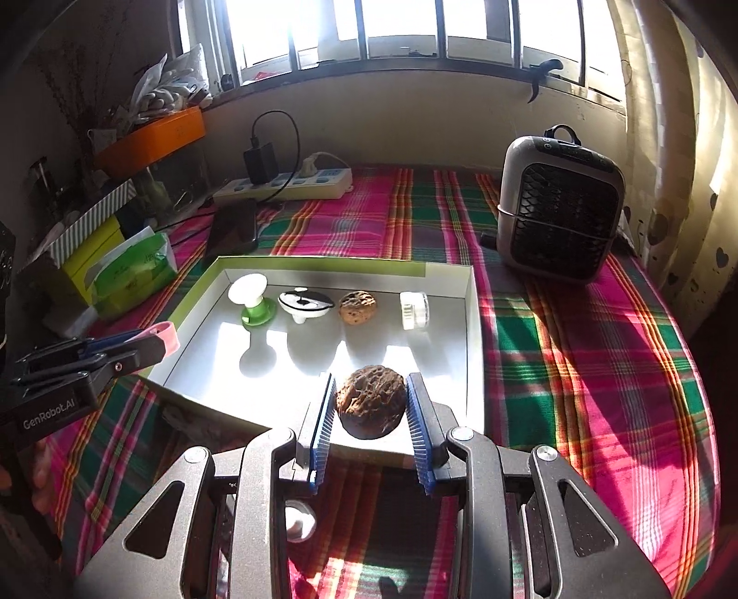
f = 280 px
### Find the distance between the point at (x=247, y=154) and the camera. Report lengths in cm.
39.6 cm from the camera.

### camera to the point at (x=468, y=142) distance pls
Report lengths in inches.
Close to 17.2 in.

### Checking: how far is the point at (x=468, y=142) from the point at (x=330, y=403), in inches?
About 20.5 in apart.

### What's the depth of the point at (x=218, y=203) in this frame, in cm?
I'd say 45.0 cm.

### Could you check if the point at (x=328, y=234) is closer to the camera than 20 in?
Yes

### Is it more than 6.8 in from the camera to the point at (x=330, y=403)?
No

